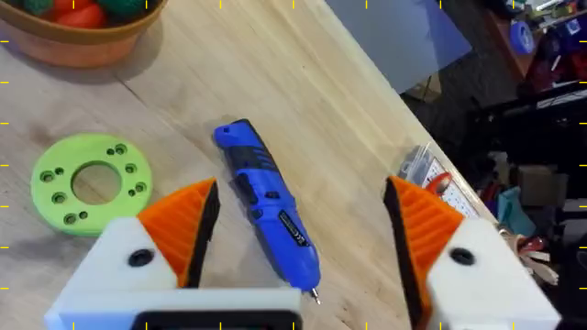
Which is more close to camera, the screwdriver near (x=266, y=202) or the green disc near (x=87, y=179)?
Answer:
The green disc
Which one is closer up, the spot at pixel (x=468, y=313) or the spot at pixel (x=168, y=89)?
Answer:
The spot at pixel (x=468, y=313)
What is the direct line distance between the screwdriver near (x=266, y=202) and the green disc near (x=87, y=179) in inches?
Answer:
6.4 inches
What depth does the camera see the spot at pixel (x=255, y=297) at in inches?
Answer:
3.7 inches
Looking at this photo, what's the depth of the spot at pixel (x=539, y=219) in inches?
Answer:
80.2 inches
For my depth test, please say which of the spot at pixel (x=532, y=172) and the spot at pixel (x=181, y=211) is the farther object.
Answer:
The spot at pixel (x=532, y=172)
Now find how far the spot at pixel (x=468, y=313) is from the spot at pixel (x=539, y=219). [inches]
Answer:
95.7 inches
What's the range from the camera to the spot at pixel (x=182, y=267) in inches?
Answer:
4.6 inches
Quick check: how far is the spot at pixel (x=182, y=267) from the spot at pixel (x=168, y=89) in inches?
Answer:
10.9 inches
